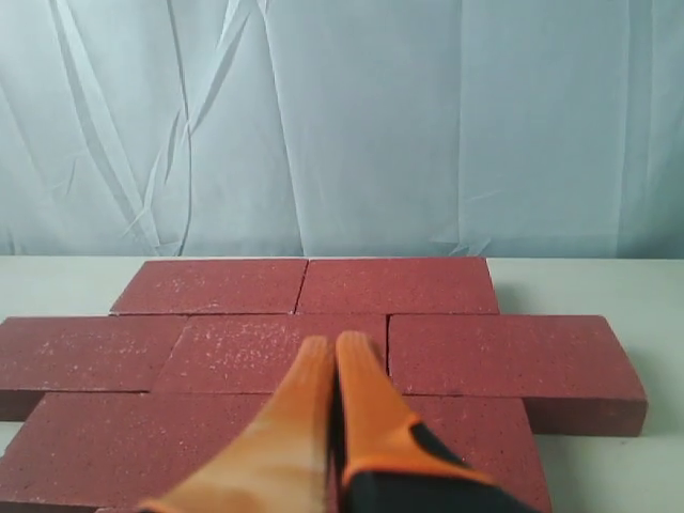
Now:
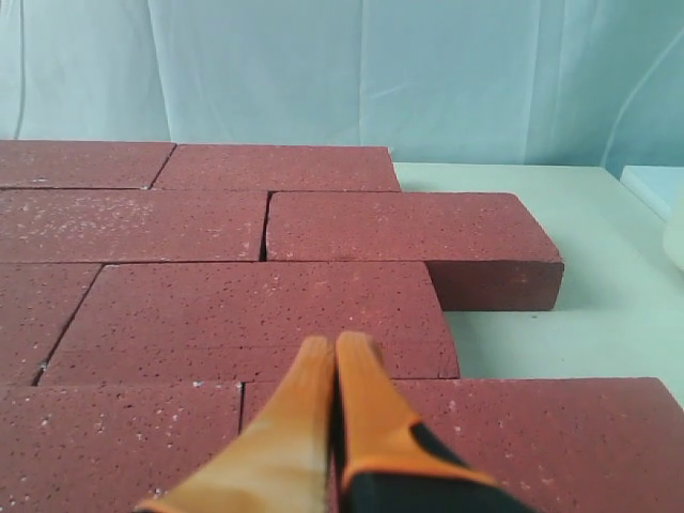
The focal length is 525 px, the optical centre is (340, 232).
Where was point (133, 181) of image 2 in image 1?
[281, 304]
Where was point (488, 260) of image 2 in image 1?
[578, 397]
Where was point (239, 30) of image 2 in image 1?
[356, 161]
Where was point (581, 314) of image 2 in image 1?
[665, 440]
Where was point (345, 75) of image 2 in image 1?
[446, 190]
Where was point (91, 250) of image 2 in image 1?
[261, 381]
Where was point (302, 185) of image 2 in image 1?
[414, 307]
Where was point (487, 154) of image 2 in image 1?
[582, 250]
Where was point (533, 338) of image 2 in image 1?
[620, 464]
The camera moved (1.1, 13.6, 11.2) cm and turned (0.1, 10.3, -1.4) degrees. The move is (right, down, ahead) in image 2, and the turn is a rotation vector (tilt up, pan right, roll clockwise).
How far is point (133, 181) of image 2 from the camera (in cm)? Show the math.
Same point in image 1: (281, 304)
Lens distortion: small
With the camera's turn undone = (281, 304) rotated by (-0.1, -10.3, 1.4) degrees = (180, 305)
Disparity in y = 305 - 181 = 124 px
Pixels from centre = 305 - 232 = 73 px
Depth = (focal length · move down - pixels from centre · move ahead) / disparity = (525 · 13.6 - 73 · 11.2) / 124 = (7140 - 817.6) / 124 = 6322.4 / 124 = 51.0 cm
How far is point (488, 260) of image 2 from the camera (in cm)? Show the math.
Same point in image 1: (578, 397)
Lens distortion: small
With the camera's turn undone = (578, 397) rotated by (-0.1, -10.3, 1.4) degrees = (468, 392)
Disparity in y = 392 - 260 = 132 px
Pixels from centre = 392 - 232 = 160 px
Depth = (focal length · move down - pixels from centre · move ahead) / disparity = (525 · 13.6 - 160 · 11.2) / 132 = (7140 - 1792) / 132 = 5348 / 132 = 40.5 cm
